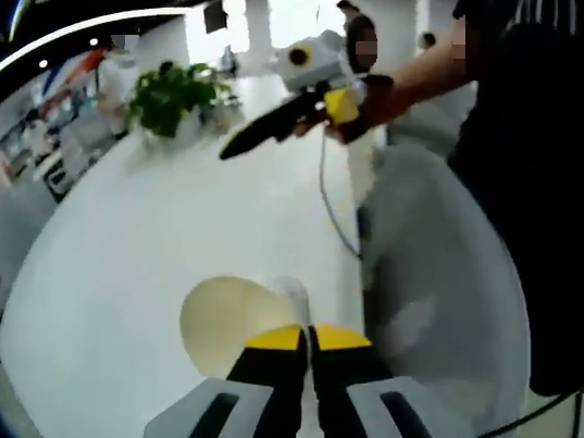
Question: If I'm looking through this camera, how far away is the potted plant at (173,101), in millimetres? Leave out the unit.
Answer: 600

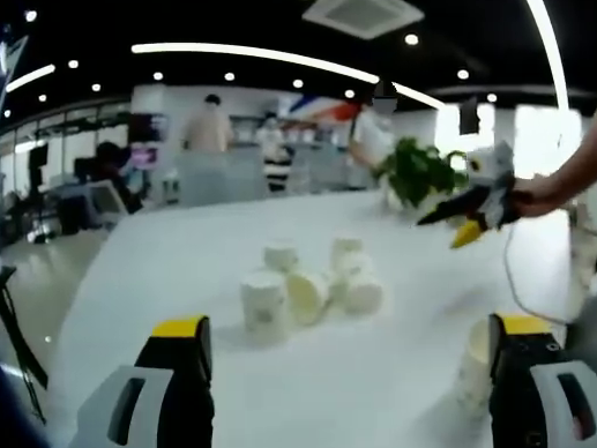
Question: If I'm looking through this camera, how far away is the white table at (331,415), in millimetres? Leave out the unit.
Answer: 178

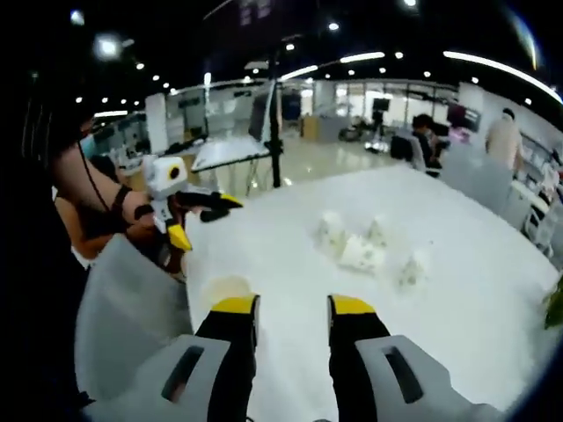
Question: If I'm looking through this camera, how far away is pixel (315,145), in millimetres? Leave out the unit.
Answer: 4944

